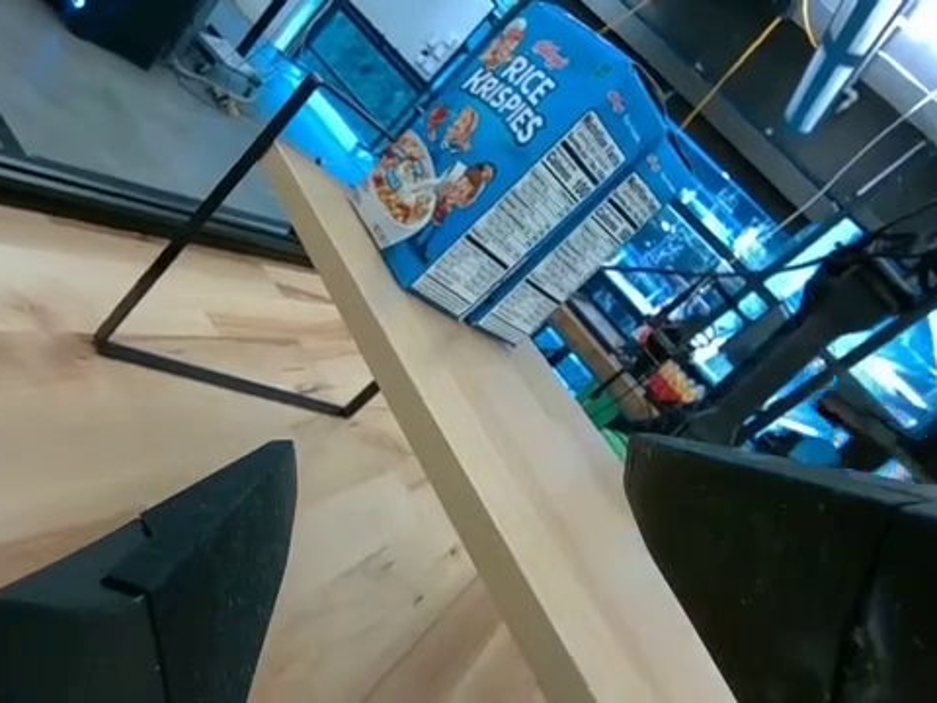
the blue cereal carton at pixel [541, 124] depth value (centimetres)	24
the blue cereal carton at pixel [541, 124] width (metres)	0.08
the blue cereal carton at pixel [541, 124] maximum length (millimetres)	120
